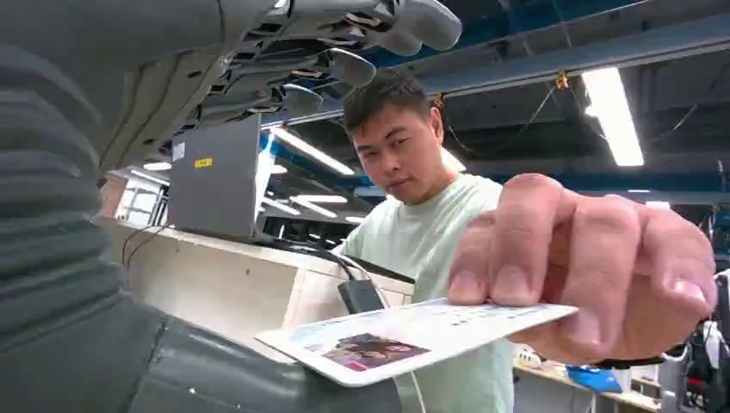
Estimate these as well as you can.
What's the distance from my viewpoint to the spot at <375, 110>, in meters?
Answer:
About 0.554 m
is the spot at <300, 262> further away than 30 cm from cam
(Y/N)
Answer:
Y
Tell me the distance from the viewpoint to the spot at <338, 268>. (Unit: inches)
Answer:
About 16.7 in
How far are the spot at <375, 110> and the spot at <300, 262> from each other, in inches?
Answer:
About 10.7 in
